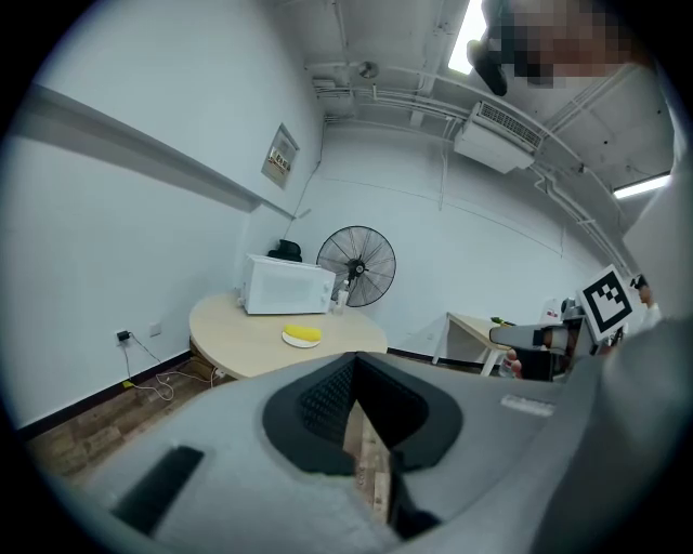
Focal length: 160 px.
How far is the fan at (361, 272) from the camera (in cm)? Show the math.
Real size ≈ 78.1 cm
Endpoints: (342, 228), (374, 301)
Size in pixels = √((374 - 342)² + (301 - 228)²) = 80 px
Distance = focal length × real size / size in pixels = 160 × 78.1 / 80 = 156.2 cm
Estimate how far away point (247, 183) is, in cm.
110.1
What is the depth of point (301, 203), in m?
2.065
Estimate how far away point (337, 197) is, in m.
2.026
